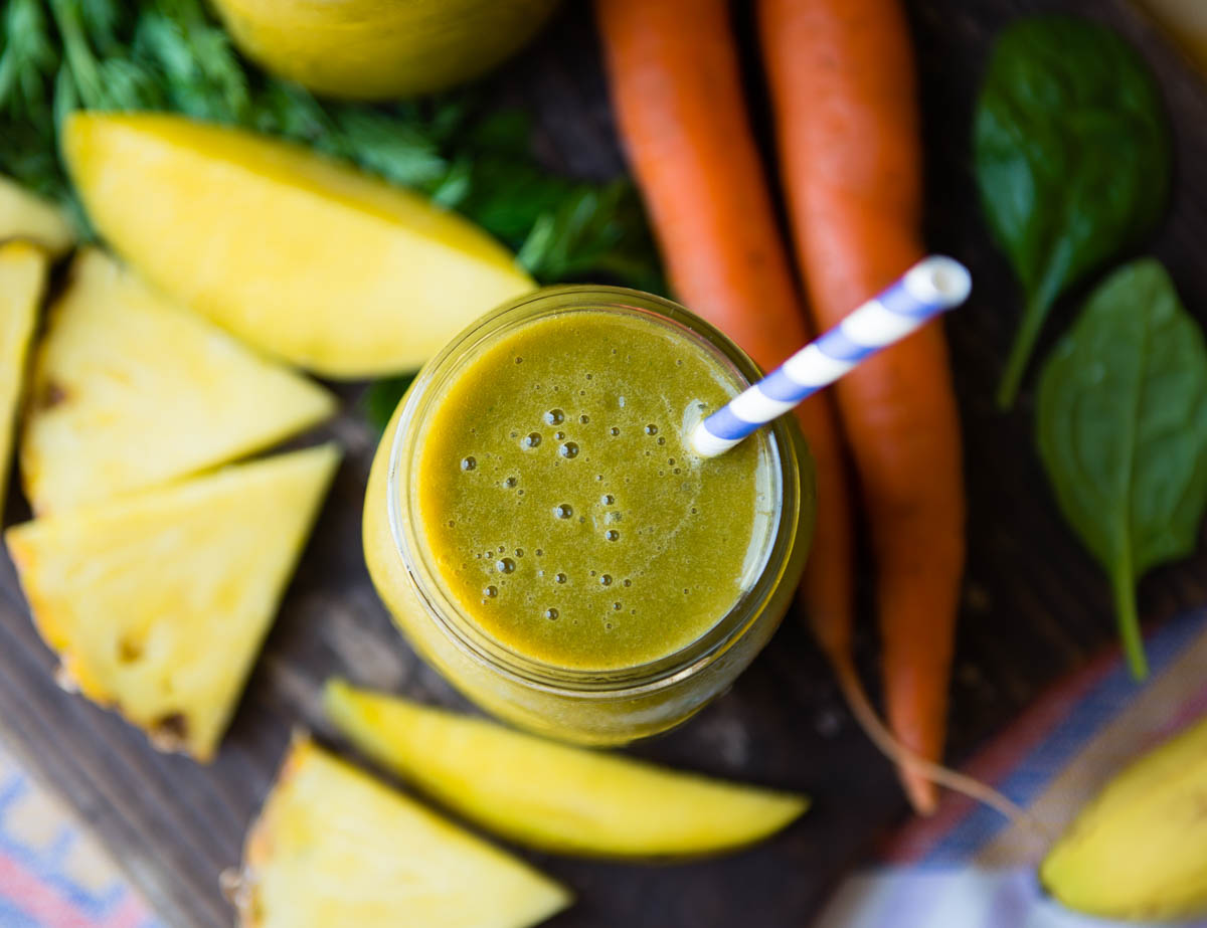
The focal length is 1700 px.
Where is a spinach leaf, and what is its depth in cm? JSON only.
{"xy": [1067, 161], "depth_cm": 38.9}
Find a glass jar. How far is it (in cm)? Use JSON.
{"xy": [555, 685], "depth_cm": 29.4}
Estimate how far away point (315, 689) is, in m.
0.388
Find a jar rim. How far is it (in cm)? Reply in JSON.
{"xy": [495, 646], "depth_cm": 29.3}
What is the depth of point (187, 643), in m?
0.378
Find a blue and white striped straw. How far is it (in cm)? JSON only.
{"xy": [839, 351], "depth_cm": 25.1}
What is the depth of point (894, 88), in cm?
39.3
